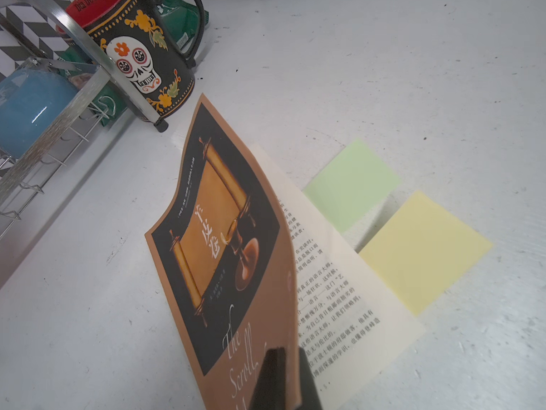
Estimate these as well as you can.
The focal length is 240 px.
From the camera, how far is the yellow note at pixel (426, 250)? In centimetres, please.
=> 17.3 centimetres.
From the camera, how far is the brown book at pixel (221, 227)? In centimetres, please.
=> 19.0 centimetres.
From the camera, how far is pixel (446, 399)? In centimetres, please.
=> 13.9 centimetres.
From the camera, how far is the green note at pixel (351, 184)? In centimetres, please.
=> 20.7 centimetres.
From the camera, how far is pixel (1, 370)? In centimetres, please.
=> 22.5 centimetres.
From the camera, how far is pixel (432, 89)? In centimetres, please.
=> 22.5 centimetres.
